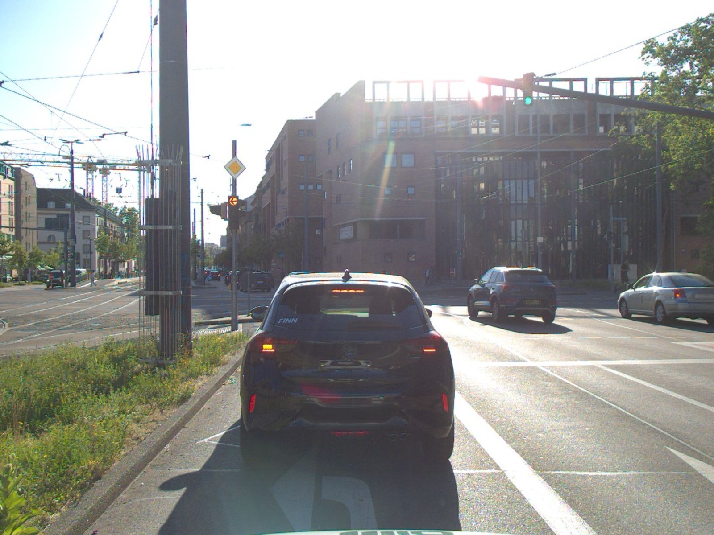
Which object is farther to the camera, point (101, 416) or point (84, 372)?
point (84, 372)

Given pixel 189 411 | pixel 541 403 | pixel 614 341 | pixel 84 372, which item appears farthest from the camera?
pixel 614 341

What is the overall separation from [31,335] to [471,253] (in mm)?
58043

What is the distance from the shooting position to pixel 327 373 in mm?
5219

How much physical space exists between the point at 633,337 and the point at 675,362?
448 cm

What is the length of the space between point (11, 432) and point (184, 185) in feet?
16.4

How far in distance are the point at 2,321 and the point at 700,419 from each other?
2339cm

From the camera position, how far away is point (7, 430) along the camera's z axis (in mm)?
6578

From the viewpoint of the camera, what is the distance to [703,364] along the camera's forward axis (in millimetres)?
11711

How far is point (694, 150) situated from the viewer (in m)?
41.6

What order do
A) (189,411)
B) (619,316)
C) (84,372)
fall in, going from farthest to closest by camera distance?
(619,316), (84,372), (189,411)

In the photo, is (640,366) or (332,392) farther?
(640,366)

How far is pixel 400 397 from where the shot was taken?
17.3 ft

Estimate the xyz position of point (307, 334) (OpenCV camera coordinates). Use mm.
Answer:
(-368, 476, 5370)

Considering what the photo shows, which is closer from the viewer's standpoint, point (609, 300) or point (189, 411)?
point (189, 411)

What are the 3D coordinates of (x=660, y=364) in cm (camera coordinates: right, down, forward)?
(491, 149, 1166)

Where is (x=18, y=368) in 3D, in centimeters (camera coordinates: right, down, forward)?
(-511, 145, 1091)

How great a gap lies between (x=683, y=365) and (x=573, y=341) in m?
4.09

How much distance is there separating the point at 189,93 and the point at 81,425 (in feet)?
19.7

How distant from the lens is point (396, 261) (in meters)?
74.7

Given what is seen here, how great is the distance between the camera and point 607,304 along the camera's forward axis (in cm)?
3037

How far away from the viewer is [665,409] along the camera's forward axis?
26.4 feet

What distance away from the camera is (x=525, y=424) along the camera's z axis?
7.19 metres
